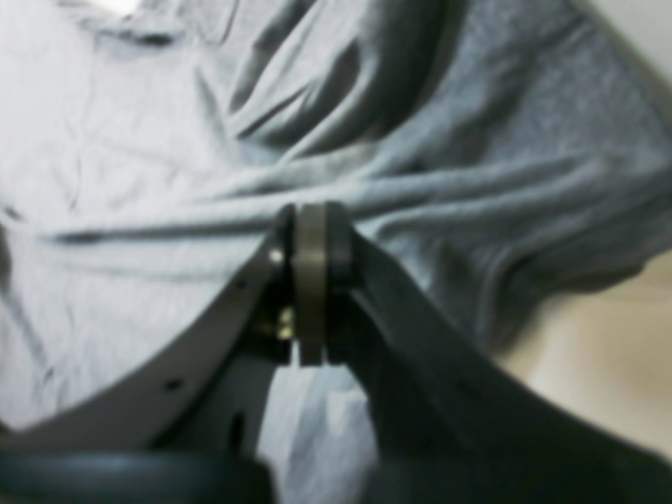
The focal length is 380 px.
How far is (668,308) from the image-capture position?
0.14 metres

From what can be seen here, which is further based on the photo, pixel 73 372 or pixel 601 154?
pixel 73 372

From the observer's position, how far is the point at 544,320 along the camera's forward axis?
0.16 meters

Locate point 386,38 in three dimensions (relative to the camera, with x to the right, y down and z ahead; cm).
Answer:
(2.1, -9.1, 16.4)

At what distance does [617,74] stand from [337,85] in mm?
108

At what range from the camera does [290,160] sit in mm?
198

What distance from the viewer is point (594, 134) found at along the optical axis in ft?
0.47

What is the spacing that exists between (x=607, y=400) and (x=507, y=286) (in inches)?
2.20

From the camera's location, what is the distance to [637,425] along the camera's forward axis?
0.15 metres

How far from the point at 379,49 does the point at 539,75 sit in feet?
0.21

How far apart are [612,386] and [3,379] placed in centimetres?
52.3

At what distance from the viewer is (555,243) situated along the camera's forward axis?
0.15 meters

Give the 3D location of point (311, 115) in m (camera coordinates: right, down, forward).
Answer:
(-0.012, -0.067, 0.189)

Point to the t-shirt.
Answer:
(150, 176)

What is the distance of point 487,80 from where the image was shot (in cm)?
15.1

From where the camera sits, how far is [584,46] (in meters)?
0.14

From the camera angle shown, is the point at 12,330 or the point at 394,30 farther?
the point at 12,330

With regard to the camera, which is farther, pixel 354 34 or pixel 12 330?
pixel 12 330
